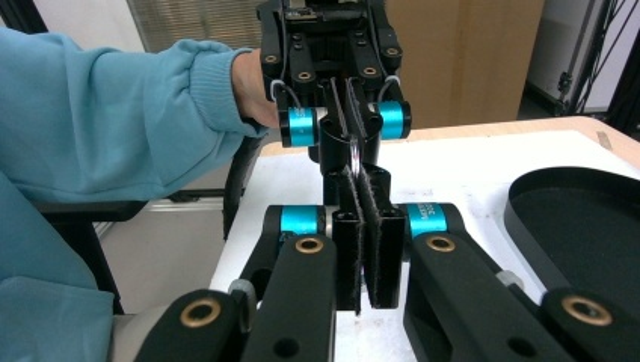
Could you figure out which of pixel (470, 41) and pixel (607, 272) is farther away? Tell me briefly.
Of pixel (470, 41) and pixel (607, 272), the more distant from the viewpoint is pixel (470, 41).
Give an estimate of the distance between pixel (177, 18) and pixel (272, 150). Tell me briefly.
As the crow flies, pixel (177, 18) to pixel (272, 150) is 160.9 centimetres.
So how far away from us is pixel (177, 18) in this picture? Tell me briefly.
Pixel (177, 18) lies at roughly 176.4 centimetres from the camera.
Work out whether pixel (65, 80) or pixel (47, 332) is the more distant one. Tell me briefly.
As for pixel (65, 80) and pixel (47, 332), the farther away is pixel (47, 332).
